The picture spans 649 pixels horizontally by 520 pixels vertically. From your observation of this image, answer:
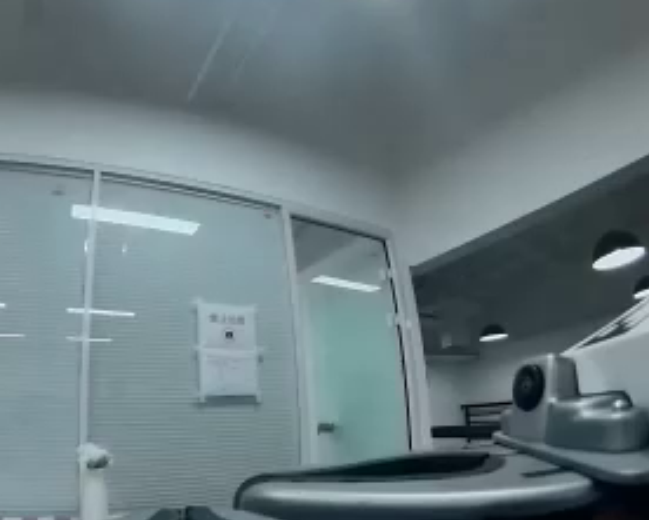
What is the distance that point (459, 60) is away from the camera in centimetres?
251.9

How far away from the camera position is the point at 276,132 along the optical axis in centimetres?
241.6

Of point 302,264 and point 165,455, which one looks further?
point 302,264

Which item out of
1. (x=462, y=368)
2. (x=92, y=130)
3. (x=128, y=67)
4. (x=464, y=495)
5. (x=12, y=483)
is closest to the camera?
(x=464, y=495)

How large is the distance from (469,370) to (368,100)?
5805mm

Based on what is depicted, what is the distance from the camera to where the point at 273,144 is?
236.0 centimetres

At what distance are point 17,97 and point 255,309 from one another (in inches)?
69.03

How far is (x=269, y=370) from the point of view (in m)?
1.72

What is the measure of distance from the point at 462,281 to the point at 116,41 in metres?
5.00

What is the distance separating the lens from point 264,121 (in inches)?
94.24

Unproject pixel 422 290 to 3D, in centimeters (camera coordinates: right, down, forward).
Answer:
(135.8, 39.8, 522.6)

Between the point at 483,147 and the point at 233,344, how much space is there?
77.92 inches

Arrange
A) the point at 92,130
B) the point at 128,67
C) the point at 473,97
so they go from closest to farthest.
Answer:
the point at 92,130, the point at 128,67, the point at 473,97

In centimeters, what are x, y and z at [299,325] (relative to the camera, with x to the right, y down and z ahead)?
(-12.3, 35.1, 192.5)

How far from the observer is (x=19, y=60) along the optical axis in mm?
1471

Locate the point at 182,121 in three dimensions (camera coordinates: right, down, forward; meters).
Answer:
(-0.781, -0.859, 1.978)

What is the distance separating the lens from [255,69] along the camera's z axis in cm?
225.6

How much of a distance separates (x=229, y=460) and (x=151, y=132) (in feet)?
5.86

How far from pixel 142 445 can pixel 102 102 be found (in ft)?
6.09

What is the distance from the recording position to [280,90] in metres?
2.46

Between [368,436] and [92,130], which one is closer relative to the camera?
[92,130]

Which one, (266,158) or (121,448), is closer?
(121,448)

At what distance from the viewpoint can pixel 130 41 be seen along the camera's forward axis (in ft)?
6.22
